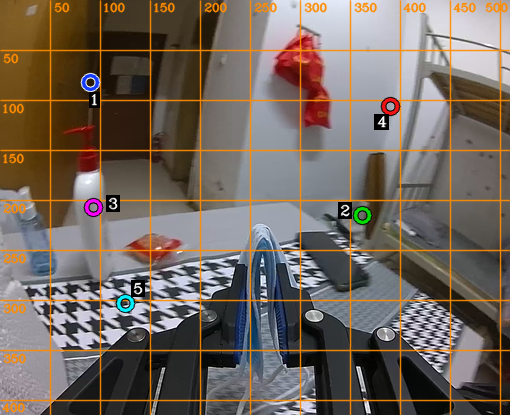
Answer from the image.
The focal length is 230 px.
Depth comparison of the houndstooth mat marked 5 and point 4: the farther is point 4.
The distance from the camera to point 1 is 8 feet.
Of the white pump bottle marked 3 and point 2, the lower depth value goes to the white pump bottle marked 3.
